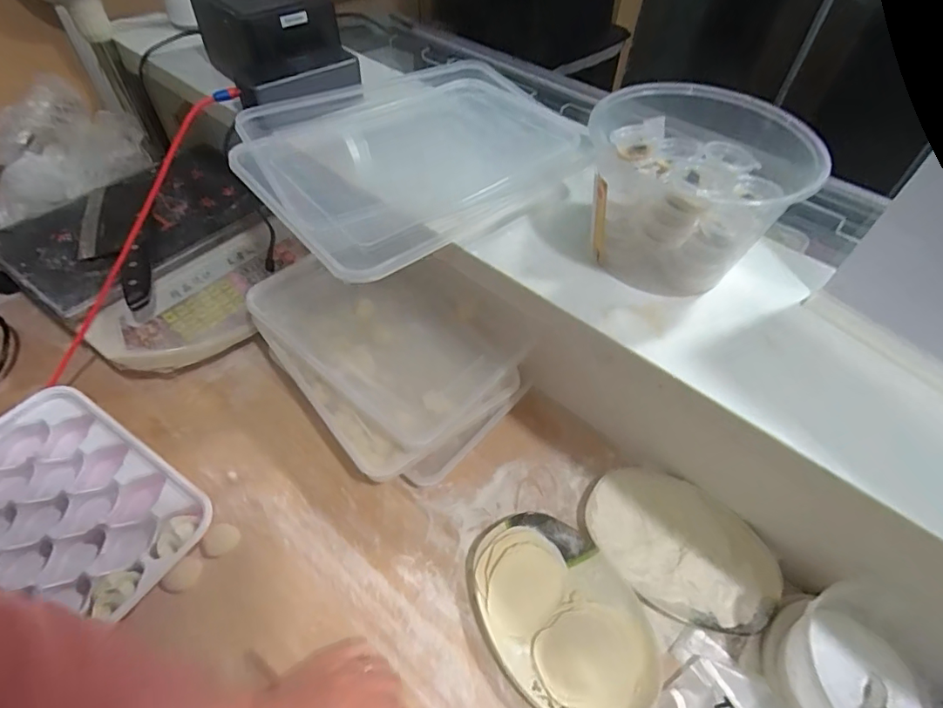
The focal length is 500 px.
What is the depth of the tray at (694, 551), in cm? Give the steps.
Opposite edges: (590, 489), (773, 616)
Actual size ≈ 23.6 cm
Size in pixels = sqrt((773 - 590)^2 + (616 - 489)^2) = 223 px
Depth = focal length * actual size / size in pixels = 500 * 23.6 / 223 = 52.9 cm
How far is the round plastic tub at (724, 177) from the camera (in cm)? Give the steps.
Opposite edges: (594, 174), (830, 174)
Actual size ≈ 19.4 cm
Size in pixels = 830 - 594 = 236 px
Depth = focal length * actual size / size in pixels = 500 * 19.4 / 236 = 41.1 cm
